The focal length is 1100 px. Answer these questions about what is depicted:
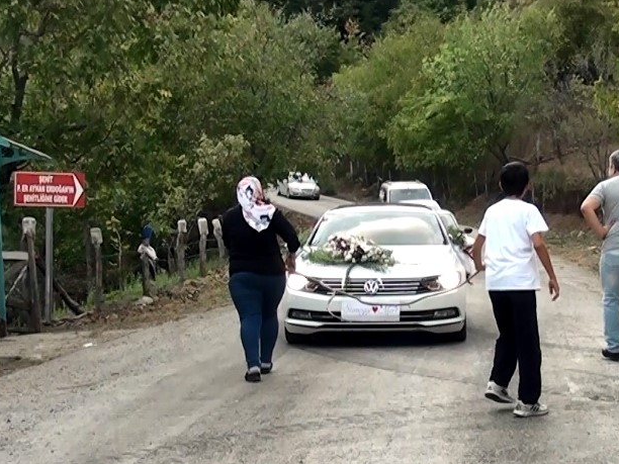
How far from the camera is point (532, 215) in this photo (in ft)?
25.3

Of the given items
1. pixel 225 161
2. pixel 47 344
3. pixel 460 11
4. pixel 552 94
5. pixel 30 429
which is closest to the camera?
pixel 30 429

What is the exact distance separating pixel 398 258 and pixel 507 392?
368 centimetres

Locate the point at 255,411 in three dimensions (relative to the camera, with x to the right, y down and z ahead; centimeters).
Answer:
(-41, 138, 844)

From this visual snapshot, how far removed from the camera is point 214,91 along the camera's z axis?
3281 cm

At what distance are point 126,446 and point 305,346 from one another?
418 cm

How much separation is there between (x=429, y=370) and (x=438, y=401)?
142cm

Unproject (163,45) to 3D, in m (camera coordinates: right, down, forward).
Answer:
(-2.29, -2.93, 17.52)

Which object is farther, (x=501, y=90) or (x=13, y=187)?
(x=501, y=90)

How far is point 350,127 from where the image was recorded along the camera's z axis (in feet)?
175

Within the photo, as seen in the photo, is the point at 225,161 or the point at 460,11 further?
the point at 460,11

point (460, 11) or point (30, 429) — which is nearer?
point (30, 429)

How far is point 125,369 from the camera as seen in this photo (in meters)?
11.0

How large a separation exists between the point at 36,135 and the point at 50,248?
8.23 ft

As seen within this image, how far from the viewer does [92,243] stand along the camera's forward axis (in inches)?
693

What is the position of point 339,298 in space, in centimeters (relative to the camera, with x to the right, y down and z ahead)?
(30, 68, 1109)

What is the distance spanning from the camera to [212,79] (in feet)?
101

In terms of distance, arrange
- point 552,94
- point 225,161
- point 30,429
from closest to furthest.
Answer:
point 30,429 → point 225,161 → point 552,94

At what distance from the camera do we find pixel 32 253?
15170mm

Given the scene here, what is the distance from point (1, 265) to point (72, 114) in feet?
16.0

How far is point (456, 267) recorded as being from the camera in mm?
11470

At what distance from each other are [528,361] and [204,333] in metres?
6.55

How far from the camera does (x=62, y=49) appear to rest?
16.5m
